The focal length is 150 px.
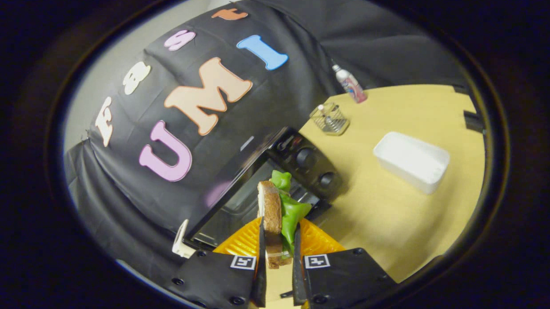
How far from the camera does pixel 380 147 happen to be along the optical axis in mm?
226

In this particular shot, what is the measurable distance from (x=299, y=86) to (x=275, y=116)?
24.1 cm

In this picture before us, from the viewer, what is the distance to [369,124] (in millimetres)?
370

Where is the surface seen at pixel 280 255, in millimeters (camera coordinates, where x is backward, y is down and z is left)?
(-97, 100, -4)

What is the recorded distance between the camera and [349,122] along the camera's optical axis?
0.45 metres

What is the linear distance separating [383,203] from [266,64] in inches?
31.00

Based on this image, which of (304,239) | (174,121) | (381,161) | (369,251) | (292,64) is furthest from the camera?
(292,64)

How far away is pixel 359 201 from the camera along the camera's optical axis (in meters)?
0.23

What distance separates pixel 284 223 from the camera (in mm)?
107

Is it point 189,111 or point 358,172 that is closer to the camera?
point 358,172

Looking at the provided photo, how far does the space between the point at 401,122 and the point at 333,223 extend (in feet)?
1.13

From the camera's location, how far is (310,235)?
9.4 cm

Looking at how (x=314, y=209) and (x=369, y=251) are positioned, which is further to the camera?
(x=314, y=209)

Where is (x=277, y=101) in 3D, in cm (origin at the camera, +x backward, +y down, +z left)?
(-67.7, -29.9, -1.2)

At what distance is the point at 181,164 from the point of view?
59.3cm

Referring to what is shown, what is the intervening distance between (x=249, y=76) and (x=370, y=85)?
2.522ft

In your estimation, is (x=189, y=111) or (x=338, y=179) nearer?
(x=338, y=179)

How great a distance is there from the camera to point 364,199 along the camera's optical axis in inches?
8.80

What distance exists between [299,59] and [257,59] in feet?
0.80

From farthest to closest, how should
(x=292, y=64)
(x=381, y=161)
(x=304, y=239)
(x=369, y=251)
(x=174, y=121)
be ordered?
1. (x=292, y=64)
2. (x=174, y=121)
3. (x=381, y=161)
4. (x=369, y=251)
5. (x=304, y=239)

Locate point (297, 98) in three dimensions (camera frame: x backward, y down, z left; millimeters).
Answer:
(-705, -338, -115)

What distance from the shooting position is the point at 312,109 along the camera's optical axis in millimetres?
747

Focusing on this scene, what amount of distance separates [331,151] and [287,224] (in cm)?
34.9
